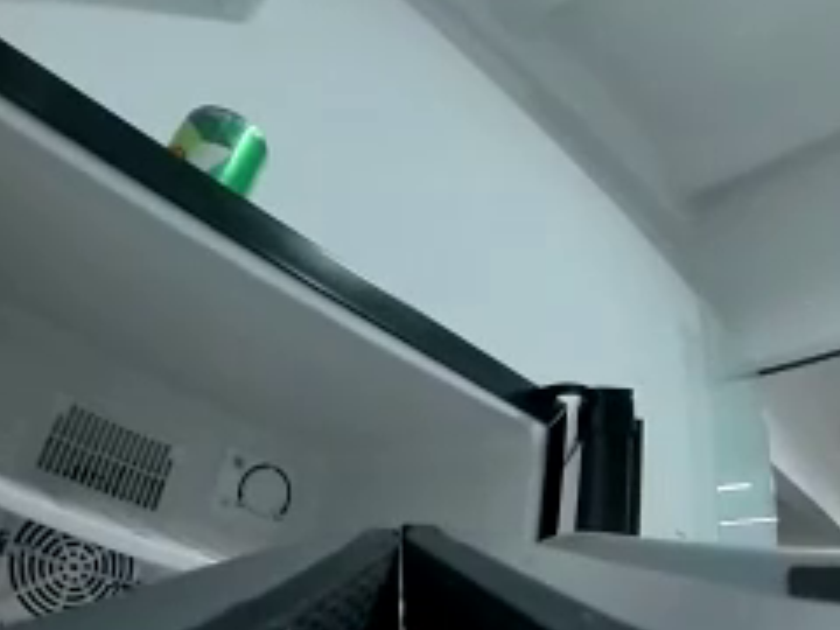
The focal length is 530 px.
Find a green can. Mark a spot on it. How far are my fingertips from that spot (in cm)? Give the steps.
Where the fingertips would meet: at (418, 493), depth ≈ 11.0 cm
Green can: at (218, 152), depth ≈ 31.7 cm
Forward = object depth - fingertip depth = 31.7 - 11.0 = 20.7 cm
Right of the fingertips ≈ -11.0 cm
Down from the fingertips ≈ -11.5 cm
Straight-line distance = sqrt(forward^2 + right^2 + down^2) = sqrt(20.7^2 + (-11.0)^2 + (-11.5)^2) = 26.1 cm
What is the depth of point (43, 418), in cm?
30.8
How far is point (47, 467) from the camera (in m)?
0.299
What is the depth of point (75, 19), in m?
0.793
